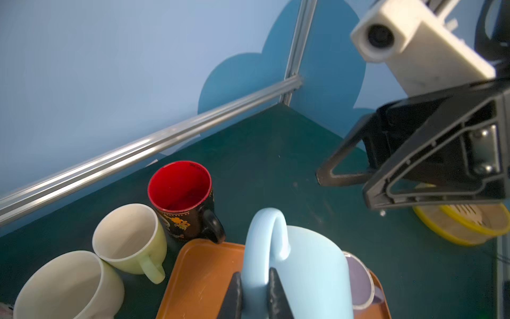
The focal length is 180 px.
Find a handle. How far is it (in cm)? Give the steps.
Pixel: (154, 271)
Endpoints: (140, 257), (163, 280)
Size in pixels = sqrt((163 - 140)^2 + (280 - 257)^2) = 33 px
Real size ≈ 4.1 cm
Depth = focal length * real size / size in pixels = 180 * 4.1 / 33 = 22.4 cm
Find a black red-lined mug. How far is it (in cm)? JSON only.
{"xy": [179, 189], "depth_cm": 35.8}
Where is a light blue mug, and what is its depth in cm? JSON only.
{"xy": [309, 261], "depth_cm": 11.2}
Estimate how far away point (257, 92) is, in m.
0.586
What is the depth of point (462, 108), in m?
0.109
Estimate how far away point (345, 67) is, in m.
0.576
